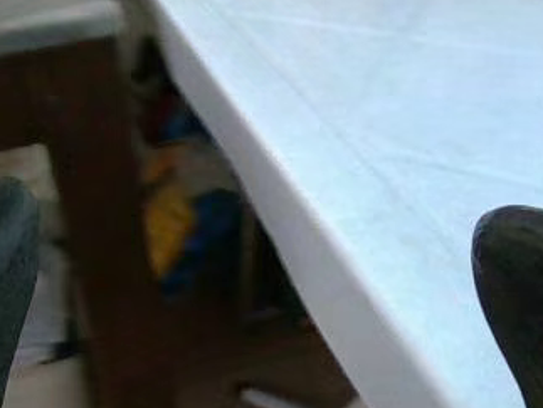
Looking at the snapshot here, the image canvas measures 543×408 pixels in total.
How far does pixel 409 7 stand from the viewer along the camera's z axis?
0.38 m

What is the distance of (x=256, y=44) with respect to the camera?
1.114 ft

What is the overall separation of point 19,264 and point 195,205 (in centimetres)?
78.5

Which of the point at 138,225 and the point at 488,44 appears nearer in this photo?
the point at 488,44

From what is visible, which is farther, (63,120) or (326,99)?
(63,120)

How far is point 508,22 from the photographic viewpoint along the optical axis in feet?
1.16

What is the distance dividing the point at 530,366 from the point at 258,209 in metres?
0.19

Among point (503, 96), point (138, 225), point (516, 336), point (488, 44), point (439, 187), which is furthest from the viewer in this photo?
point (138, 225)

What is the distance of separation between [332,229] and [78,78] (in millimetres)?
263

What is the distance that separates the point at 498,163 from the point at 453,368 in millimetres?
97

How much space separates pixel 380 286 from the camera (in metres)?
0.19

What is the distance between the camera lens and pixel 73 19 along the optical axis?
39.6 cm

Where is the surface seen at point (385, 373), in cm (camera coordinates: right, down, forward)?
(3.1, 4.6, 19.1)

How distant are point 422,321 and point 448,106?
12.4 centimetres

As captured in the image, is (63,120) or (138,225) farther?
(138,225)

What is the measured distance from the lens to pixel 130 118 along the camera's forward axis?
0.45 m

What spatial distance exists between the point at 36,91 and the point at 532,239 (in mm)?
379

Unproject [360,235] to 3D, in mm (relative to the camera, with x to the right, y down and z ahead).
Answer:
(26, 9, 207)

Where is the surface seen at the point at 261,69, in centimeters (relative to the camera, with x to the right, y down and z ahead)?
(-0.5, -6.2, 31.3)

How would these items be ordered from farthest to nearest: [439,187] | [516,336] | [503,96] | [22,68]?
[22,68] → [503,96] → [439,187] → [516,336]

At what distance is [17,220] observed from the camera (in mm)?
88

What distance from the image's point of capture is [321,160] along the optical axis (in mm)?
244

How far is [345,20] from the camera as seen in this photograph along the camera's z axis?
36.4cm
